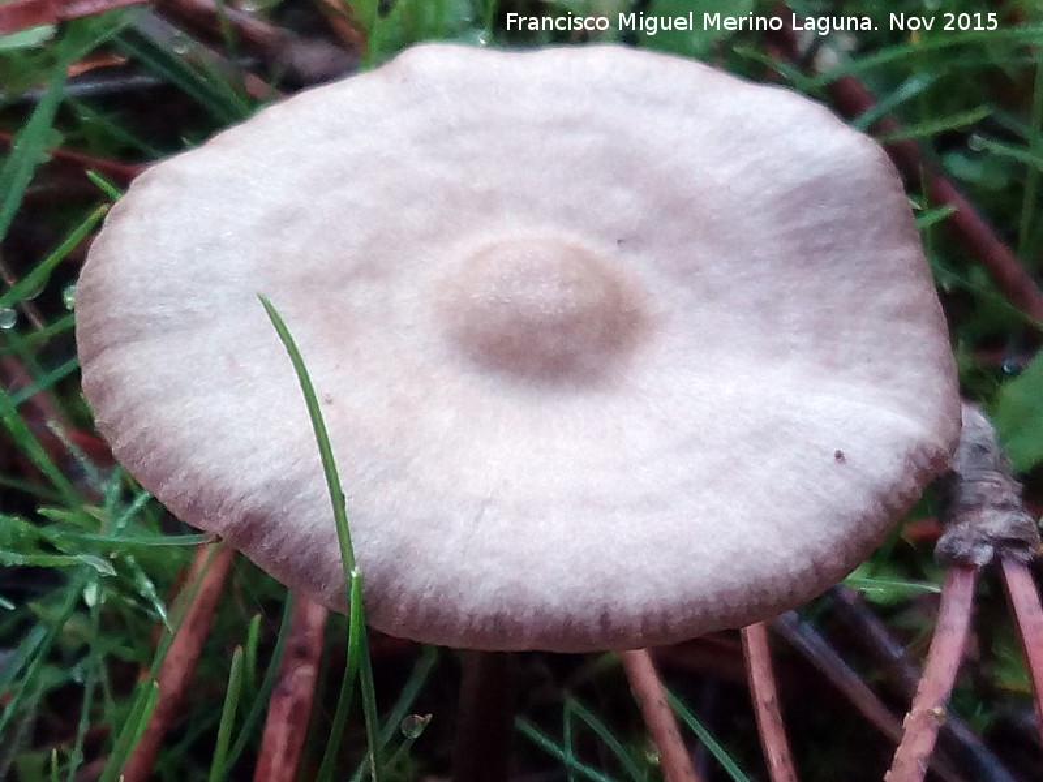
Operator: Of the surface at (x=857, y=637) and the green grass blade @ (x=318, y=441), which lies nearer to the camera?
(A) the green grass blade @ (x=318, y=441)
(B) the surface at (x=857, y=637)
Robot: A
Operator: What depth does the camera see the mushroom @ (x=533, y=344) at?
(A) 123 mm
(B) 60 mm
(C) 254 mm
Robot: B
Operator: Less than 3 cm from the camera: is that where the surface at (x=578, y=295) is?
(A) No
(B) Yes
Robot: A
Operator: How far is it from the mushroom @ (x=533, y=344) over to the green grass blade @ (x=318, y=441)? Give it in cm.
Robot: 1.1 cm.
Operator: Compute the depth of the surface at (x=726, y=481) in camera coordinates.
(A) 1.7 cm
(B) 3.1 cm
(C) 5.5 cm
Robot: C
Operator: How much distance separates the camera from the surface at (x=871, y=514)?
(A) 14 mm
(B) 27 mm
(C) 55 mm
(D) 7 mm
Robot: C
